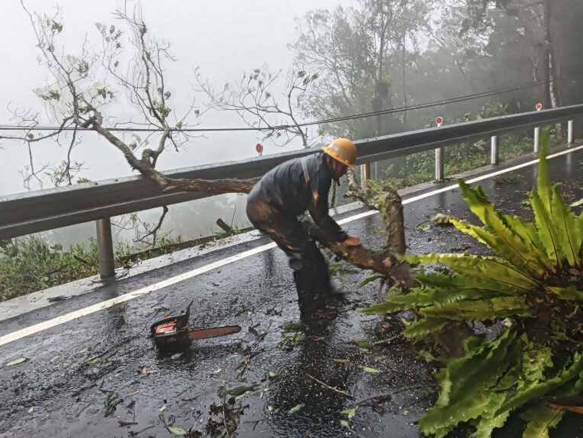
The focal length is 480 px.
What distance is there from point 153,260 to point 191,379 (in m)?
2.97

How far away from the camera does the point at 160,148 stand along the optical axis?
6448 millimetres

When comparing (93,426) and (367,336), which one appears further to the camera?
(367,336)

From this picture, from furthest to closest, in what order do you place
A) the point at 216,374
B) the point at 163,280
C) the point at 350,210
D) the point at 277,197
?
1. the point at 350,210
2. the point at 163,280
3. the point at 277,197
4. the point at 216,374

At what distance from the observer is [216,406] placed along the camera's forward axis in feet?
8.84

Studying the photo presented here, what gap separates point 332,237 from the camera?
375cm

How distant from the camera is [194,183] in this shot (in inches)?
190

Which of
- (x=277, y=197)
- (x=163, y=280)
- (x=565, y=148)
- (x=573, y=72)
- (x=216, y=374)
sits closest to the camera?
(x=216, y=374)

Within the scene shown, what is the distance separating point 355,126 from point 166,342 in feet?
112

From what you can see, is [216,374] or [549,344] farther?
[216,374]

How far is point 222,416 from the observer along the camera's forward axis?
102 inches

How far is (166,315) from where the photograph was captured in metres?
4.05

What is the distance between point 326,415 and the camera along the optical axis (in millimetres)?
2535

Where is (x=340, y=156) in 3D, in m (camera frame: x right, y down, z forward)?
(0.38, -0.48, 3.74)

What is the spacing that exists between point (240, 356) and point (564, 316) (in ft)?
6.42

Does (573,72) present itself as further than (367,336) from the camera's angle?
Yes

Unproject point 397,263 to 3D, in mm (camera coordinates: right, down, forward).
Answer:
(743, 314, 3394)

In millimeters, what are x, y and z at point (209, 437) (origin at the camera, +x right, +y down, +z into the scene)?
(-413, 1092, 2418)

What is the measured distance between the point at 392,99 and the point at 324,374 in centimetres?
3867

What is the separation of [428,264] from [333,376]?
2020 millimetres

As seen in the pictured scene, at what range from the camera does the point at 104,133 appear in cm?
612

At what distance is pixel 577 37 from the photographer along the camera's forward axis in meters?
23.7

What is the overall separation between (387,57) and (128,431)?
3749 cm
